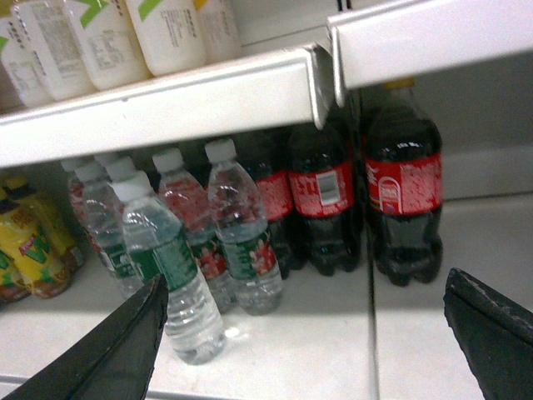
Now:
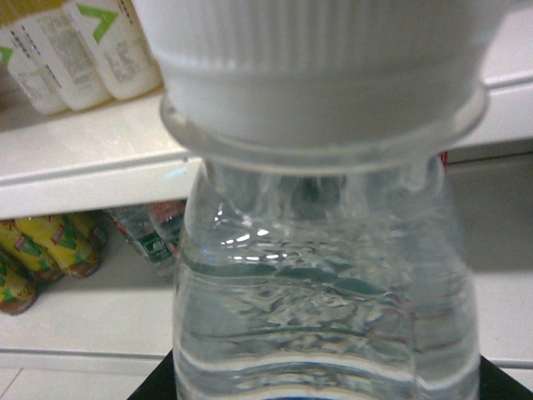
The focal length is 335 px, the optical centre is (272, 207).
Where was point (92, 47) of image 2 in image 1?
[79, 34]
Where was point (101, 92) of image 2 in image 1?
[84, 83]
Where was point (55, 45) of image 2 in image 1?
[45, 31]
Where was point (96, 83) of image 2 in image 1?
[81, 74]
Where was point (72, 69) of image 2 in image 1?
[59, 57]
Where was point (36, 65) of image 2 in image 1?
[26, 54]
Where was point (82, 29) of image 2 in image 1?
[71, 15]
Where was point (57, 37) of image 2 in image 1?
[48, 24]
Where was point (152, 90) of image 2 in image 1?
[134, 81]
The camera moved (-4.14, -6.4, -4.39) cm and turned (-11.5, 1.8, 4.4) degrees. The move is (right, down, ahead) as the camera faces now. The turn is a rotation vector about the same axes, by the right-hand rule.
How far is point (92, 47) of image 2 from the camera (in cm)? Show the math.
Same point in image 1: (79, 34)
Lens distortion: small
Corrected for the turn = (79, 34) rotated by (11.5, -1.8, -4.4) degrees = (19, -48)
Parallax in y = -48 - 47 = -95 px
Pixels from centre = -48 - 207 = -255 px
Depth = (focal length * move down - pixels from centre * move ahead) / parallax = (335 * (-6.4) - (-255) * (-4.39)) / (-95) = (-2144 - 1119.45) / (-95) = -3263.45 / (-95) = 34.4 cm
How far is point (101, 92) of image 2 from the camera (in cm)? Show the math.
Same point in image 1: (84, 83)
Lens distortion: small
Corrected for the turn = (84, 83) rotated by (11.5, -1.8, -4.4) degrees = (37, 14)
Parallax in y = 14 - 92 = -78 px
Pixels from centre = 14 - 207 = -193 px
Depth = (focal length * move down - pixels from centre * move ahead) / parallax = (335 * (-6.4) - (-193) * (-4.39)) / (-78) = (-2144 - 847.27) / (-78) = -2991.27 / (-78) = 38.3 cm
